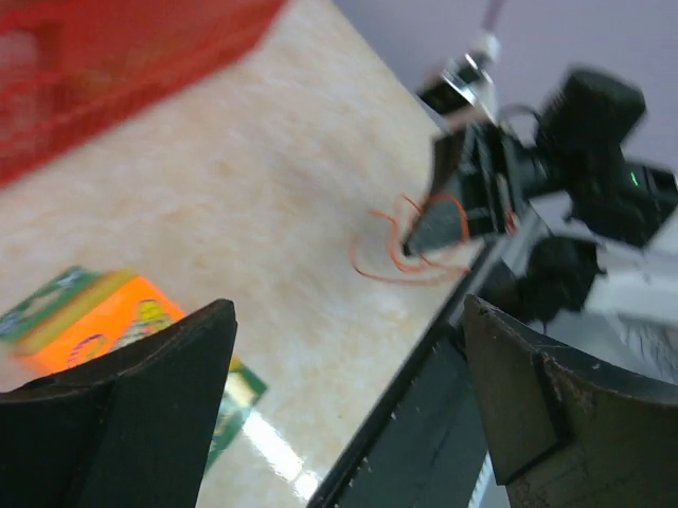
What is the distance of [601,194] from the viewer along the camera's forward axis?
36.8 centimetres

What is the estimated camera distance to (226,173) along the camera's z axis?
42.4 centimetres

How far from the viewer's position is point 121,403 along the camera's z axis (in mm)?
75

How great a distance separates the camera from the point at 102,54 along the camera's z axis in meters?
0.260

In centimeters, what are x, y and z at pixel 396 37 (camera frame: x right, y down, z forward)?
(9.6, -40.0, 75.6)

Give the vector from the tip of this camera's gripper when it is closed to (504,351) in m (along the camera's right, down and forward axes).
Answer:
(0.041, 0.006, -0.041)

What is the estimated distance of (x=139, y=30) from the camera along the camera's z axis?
0.272 meters

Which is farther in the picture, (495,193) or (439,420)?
(439,420)

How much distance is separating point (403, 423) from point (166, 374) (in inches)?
13.99

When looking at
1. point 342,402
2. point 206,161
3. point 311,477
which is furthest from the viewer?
point 206,161

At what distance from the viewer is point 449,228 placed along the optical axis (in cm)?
34.8

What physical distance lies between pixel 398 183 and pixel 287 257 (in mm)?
236

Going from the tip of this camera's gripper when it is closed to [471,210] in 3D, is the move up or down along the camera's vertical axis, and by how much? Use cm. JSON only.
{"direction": "up", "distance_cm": 5.7}

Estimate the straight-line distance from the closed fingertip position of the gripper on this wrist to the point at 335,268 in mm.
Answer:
301

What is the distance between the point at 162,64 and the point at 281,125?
0.586 ft

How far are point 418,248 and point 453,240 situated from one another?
0.035 metres

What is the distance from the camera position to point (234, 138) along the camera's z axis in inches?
17.80

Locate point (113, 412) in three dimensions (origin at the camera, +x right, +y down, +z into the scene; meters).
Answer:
(-0.041, 0.028, 0.073)

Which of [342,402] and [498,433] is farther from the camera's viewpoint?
[342,402]

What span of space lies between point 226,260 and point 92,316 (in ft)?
0.492

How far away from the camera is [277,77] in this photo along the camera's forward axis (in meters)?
0.539

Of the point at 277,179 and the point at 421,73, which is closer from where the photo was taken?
the point at 277,179

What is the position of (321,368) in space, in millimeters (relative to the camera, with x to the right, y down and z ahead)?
(-21, 107, 386)

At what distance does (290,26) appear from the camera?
610mm

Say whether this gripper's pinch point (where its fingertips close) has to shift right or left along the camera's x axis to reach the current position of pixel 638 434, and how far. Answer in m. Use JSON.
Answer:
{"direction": "right", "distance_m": 0.040}

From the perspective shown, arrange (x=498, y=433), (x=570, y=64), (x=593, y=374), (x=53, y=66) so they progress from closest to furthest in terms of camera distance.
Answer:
(x=593, y=374) < (x=498, y=433) < (x=53, y=66) < (x=570, y=64)

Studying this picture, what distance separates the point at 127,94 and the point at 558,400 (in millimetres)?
372
